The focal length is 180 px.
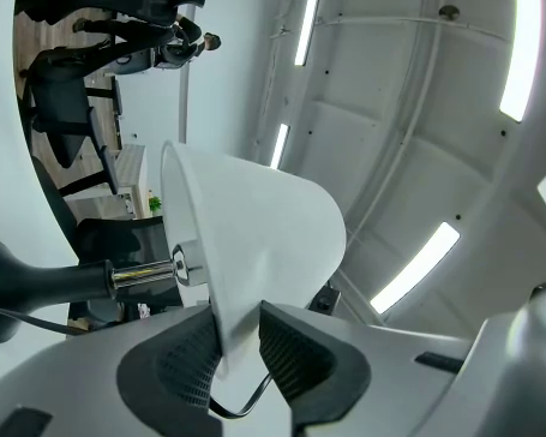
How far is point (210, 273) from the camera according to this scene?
0.085 m

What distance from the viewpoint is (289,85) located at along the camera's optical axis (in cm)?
293.4

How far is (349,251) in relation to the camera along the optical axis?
2.850 m

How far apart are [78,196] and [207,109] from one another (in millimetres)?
2936

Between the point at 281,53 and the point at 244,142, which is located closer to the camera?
the point at 281,53

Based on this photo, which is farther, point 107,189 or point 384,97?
point 384,97

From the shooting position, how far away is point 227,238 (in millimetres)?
98

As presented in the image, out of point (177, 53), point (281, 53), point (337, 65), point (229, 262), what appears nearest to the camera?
point (229, 262)

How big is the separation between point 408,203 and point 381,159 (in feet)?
2.125

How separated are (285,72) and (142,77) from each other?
260.6 centimetres

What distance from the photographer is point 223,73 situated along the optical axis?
2.717 m

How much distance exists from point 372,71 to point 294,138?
5.446 ft

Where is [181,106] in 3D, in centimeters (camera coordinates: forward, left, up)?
(273.3, 162.0, 210.2)

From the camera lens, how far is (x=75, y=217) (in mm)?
569

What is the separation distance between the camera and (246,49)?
2.609 m

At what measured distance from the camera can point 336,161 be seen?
2759 millimetres

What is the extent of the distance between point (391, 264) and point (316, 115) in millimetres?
2576

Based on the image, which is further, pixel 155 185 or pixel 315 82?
pixel 155 185

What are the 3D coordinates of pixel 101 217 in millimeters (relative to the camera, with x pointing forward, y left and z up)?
(1700, 2176, -10)

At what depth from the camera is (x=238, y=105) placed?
3.212m

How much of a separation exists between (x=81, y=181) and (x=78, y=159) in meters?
1.368

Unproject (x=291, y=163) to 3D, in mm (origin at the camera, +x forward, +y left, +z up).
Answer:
(3465, -365, 1056)

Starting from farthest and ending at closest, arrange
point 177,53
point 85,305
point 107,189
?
point 107,189 > point 177,53 > point 85,305
